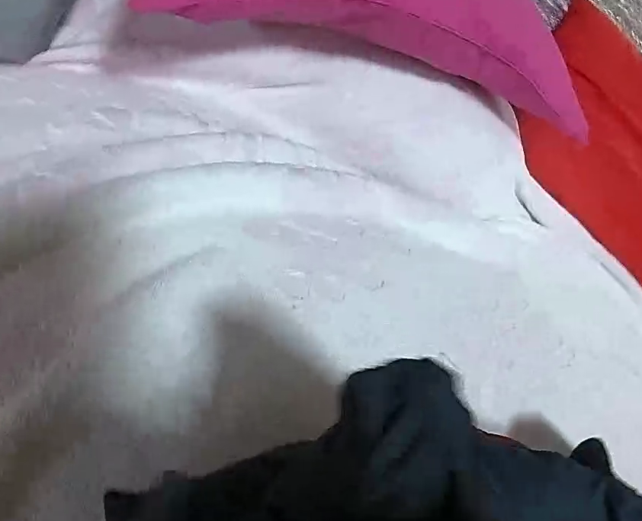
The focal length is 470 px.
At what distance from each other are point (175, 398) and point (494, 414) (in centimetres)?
18.5

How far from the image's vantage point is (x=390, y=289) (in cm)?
27.5

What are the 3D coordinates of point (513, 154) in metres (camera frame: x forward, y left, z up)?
(0.441, -0.193, 0.115)

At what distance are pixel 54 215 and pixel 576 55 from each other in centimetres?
72.7

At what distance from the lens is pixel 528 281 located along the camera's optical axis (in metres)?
0.377

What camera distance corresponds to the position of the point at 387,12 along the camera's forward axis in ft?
0.903

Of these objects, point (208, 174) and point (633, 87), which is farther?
point (633, 87)

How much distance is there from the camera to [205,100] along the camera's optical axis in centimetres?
32.2

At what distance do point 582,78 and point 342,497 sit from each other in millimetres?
724

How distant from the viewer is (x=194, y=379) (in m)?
0.175

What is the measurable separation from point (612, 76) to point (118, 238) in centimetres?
74.1

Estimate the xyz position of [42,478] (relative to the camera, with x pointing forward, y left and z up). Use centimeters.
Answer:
(12.2, 9.3, -6.8)

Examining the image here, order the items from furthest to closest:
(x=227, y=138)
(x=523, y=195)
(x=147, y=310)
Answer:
(x=523, y=195) → (x=227, y=138) → (x=147, y=310)

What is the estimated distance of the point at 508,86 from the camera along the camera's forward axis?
35.8 cm

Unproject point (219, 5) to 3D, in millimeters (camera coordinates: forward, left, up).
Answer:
(231, 54, 146)

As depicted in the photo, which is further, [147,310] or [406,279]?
[406,279]

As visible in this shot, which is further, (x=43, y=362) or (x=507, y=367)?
(x=507, y=367)

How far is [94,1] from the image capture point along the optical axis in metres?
0.317

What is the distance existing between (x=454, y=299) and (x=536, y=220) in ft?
0.746

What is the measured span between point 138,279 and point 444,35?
0.260m

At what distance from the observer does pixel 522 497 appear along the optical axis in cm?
13.7

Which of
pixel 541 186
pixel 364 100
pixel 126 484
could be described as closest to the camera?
pixel 126 484

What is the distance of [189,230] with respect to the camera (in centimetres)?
22.3
